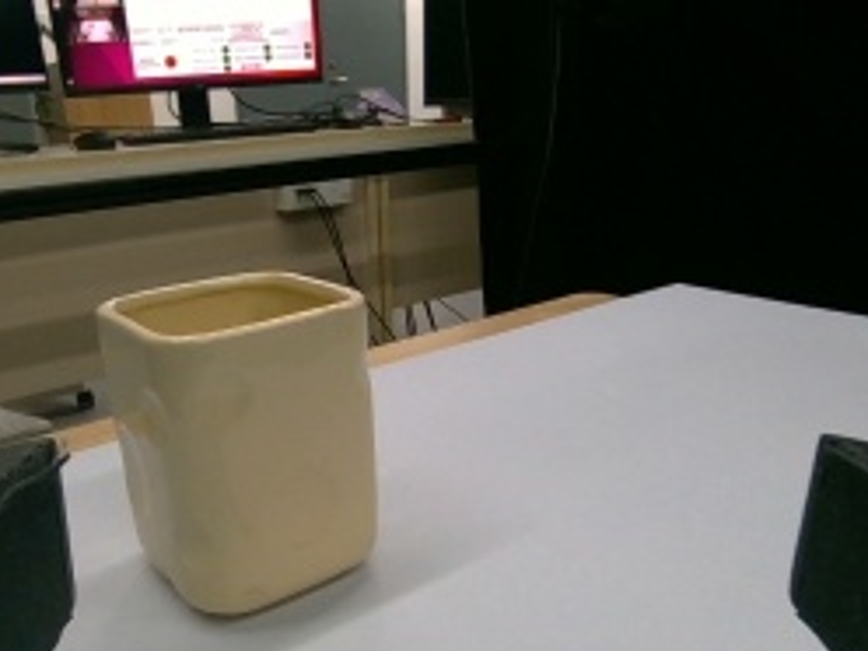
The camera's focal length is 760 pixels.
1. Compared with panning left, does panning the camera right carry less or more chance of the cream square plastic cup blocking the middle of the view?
less
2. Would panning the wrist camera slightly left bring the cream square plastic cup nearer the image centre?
yes
